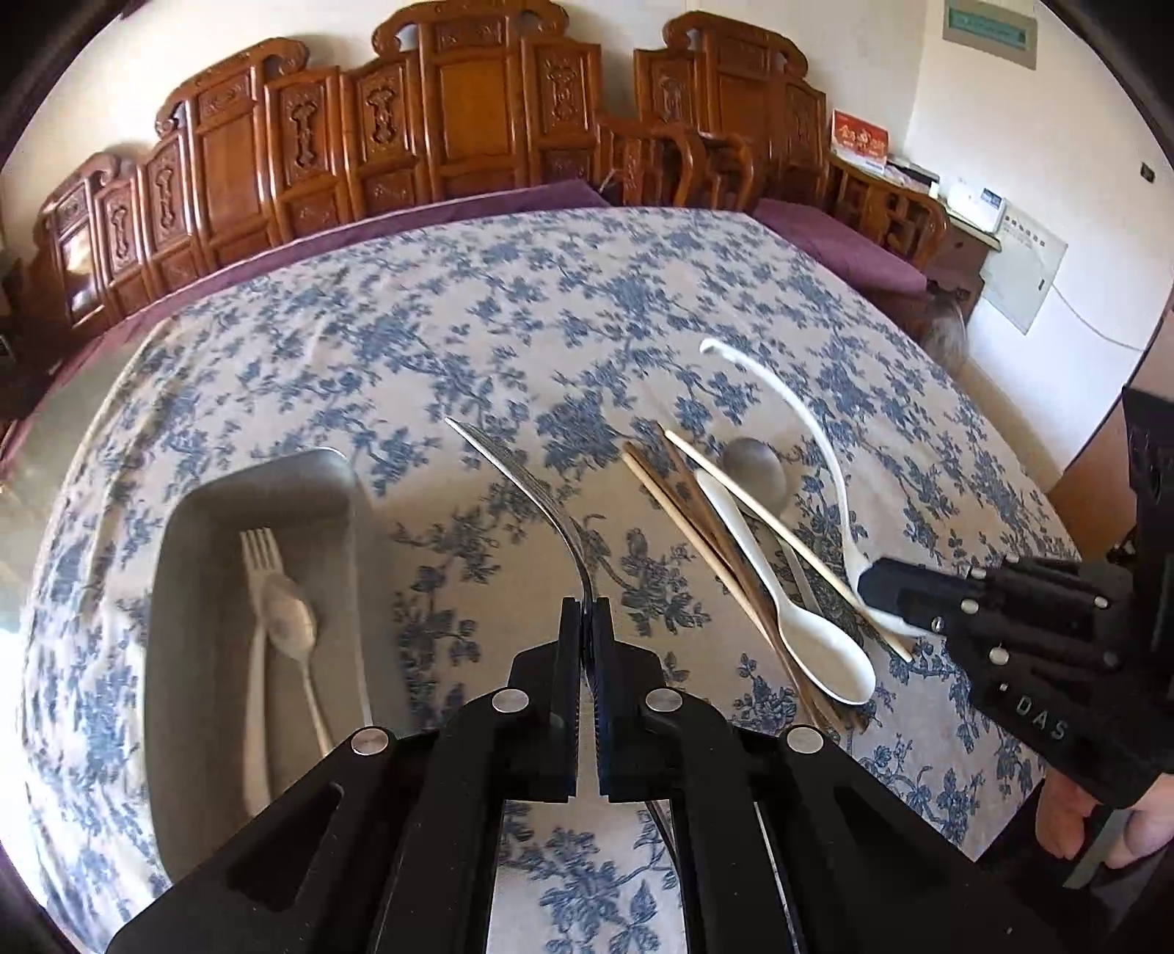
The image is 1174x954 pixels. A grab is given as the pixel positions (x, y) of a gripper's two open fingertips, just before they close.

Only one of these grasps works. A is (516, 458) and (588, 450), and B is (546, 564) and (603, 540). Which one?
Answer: B

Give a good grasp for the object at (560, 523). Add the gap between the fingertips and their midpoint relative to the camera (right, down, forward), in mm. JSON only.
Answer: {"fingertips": [[531, 569], [613, 530]], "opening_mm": 47, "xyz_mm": [-7, 25, 222]}

